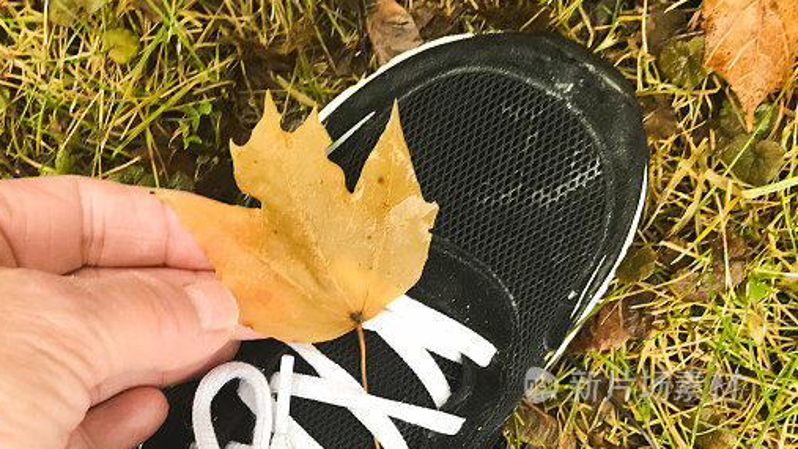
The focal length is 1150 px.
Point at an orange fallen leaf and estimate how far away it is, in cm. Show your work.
Position in the image: (312, 232)
Endpoints: (192, 235), (432, 222)
Size in pixels = √((432 - 192)² + (235 - 222)²) = 240 px
True size ≈ 6.5 cm
Depth = focal length · true size / size in pixels = 1150 · 6.5 / 240 = 31.1 cm
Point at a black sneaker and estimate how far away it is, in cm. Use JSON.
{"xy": [449, 333], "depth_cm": 36.7}
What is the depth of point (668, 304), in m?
0.379
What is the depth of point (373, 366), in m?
0.368
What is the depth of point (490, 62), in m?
0.357
